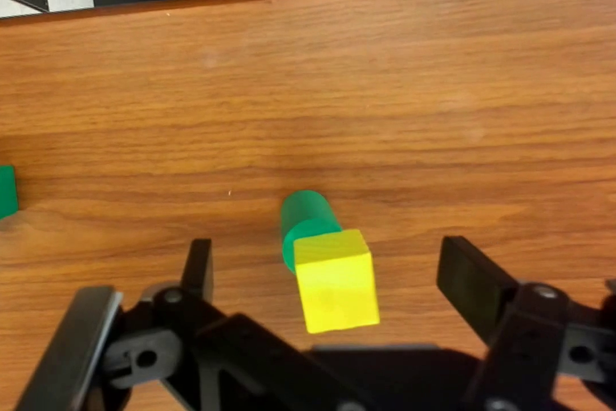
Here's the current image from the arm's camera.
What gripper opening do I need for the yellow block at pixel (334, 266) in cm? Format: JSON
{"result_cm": 3.0}
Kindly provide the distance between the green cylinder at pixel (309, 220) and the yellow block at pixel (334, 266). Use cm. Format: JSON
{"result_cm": 3.5}
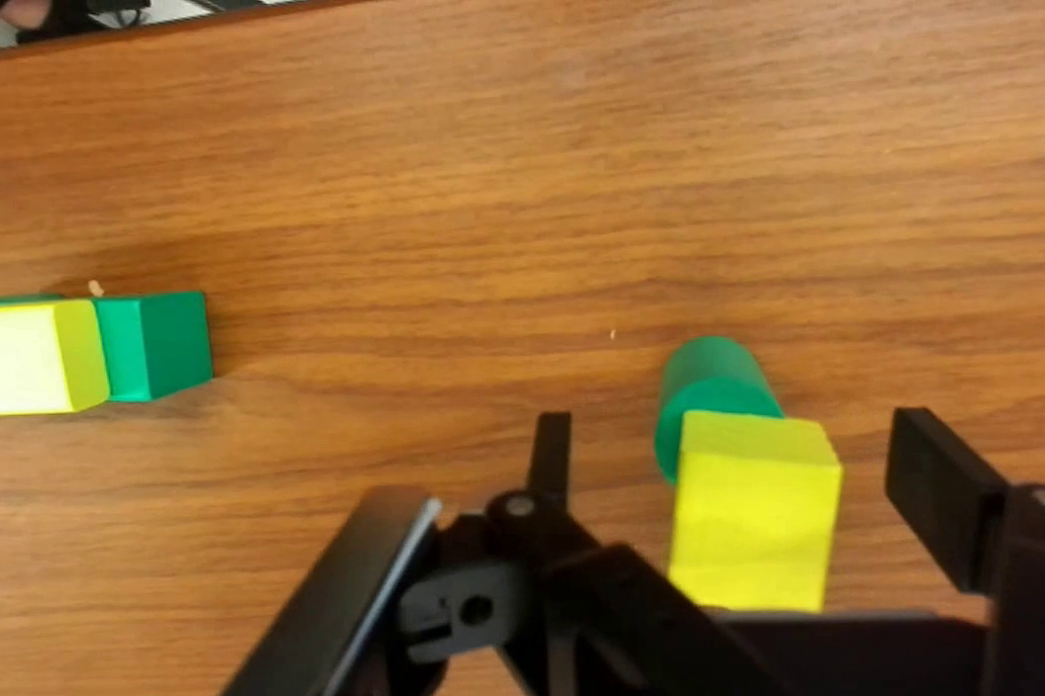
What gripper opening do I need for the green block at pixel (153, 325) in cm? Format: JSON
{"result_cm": 3.0}
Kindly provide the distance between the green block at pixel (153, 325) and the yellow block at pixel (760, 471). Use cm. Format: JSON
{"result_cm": 17.7}
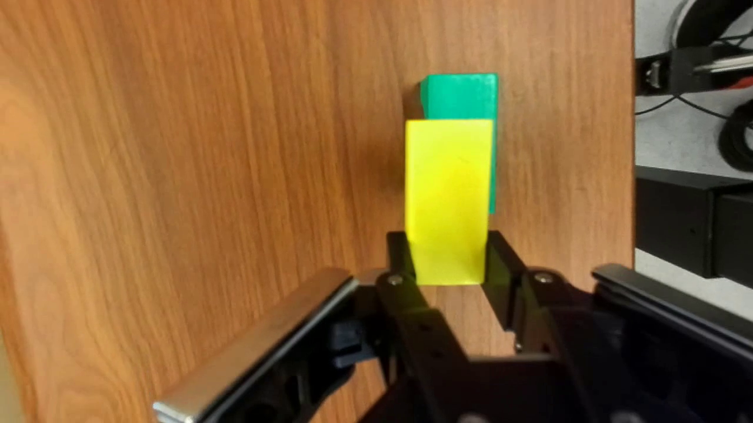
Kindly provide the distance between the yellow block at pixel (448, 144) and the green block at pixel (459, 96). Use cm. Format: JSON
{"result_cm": 3.9}
